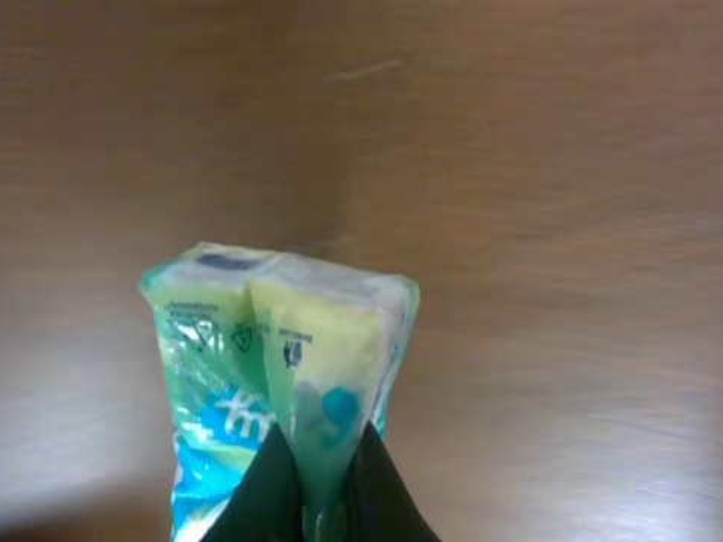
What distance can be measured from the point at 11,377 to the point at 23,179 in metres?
0.07

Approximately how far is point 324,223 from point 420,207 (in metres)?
0.03

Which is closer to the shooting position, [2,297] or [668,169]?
[668,169]

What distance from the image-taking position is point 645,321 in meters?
0.13

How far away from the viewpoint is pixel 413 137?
0.14m

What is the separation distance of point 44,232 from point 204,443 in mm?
102

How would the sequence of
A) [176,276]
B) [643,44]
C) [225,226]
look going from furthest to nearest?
[225,226] → [643,44] → [176,276]

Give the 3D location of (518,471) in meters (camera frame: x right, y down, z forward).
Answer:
(0.045, 0.058, 0.144)

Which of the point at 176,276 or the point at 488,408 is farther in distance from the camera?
the point at 488,408

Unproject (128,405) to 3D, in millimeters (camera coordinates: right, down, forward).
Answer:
(-80, 46, 160)

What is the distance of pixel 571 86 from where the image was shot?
0.13 metres

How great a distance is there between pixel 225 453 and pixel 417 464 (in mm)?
66

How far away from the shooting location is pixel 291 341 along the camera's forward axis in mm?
84

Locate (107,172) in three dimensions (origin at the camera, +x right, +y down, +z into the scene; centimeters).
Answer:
(-8.2, -3.2, 15.0)

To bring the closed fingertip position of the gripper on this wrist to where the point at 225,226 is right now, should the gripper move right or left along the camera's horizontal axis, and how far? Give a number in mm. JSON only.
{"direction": "left", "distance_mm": 33}

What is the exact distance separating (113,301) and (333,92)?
0.321 ft

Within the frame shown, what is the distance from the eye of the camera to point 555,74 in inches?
5.04

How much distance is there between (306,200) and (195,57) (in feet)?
0.18

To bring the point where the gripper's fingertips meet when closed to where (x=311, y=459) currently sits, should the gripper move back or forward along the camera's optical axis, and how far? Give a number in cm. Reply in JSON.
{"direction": "back", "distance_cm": 1.8}

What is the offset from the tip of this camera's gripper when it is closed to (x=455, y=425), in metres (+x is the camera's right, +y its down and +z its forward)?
(0.036, 0.010, 0.050)

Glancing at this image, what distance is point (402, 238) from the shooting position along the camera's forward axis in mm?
139

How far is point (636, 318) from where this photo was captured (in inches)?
5.26

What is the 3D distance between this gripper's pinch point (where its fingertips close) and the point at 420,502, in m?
0.07

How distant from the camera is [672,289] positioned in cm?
13.1

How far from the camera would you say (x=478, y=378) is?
142mm

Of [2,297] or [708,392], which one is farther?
[2,297]

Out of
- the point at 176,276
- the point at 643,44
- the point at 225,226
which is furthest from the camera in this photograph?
the point at 225,226
